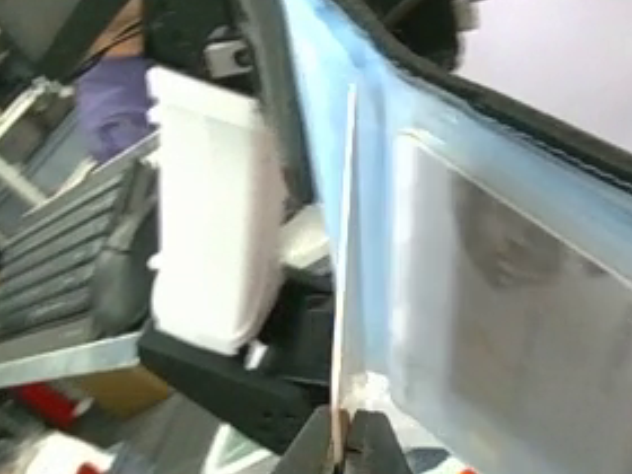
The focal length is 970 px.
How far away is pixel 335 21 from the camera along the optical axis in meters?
0.172

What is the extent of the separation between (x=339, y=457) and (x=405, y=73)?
0.068 m

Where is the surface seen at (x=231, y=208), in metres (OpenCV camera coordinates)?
(-0.039, -0.013, 0.469)

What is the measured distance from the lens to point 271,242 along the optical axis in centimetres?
49.9

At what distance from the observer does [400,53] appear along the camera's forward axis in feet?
0.529

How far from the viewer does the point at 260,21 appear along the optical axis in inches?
9.24

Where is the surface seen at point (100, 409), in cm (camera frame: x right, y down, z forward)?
(-105.1, 85.7, 483.7)

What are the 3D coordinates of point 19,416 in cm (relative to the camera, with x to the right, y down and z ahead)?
(-150.9, 92.6, 505.1)

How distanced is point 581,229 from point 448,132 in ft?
0.089

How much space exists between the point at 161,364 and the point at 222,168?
0.474 feet

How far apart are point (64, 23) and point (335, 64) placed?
62.3 centimetres

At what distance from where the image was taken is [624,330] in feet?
0.475

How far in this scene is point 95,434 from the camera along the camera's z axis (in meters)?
4.616

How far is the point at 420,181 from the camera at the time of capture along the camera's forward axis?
0.164 m

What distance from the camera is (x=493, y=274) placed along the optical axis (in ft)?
0.533

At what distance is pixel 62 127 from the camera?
4670 mm

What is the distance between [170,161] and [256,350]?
0.423ft
